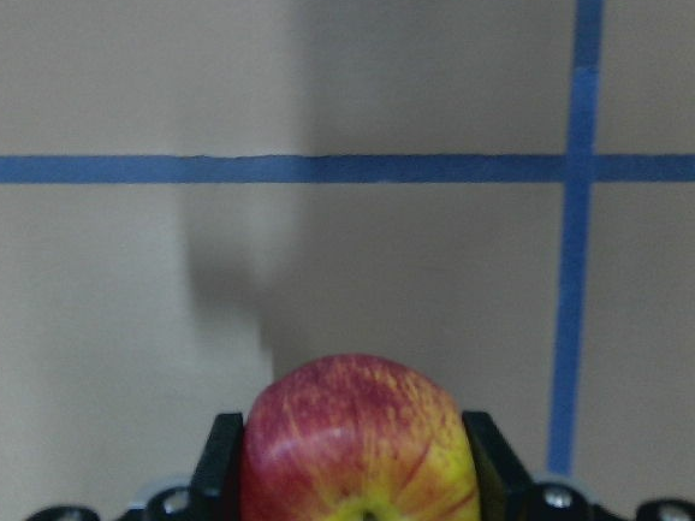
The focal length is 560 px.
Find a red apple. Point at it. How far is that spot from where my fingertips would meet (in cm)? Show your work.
Where the fingertips would meet: at (356, 434), depth ≈ 16.0 cm
Red apple: at (354, 437), depth ≈ 13.0 cm
Forward = object depth - fingertip depth = 13.0 - 16.0 = -3.0 cm
Right of the fingertips ≈ -0.3 cm
Down from the fingertips ≈ -1.0 cm
Straight-line distance = √(forward² + right² + down²) = √((-3.0)² + (-0.3)² + (-1.0)²) = 3.2 cm
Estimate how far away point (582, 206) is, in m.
0.20
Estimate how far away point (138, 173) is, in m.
0.20
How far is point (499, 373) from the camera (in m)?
0.21
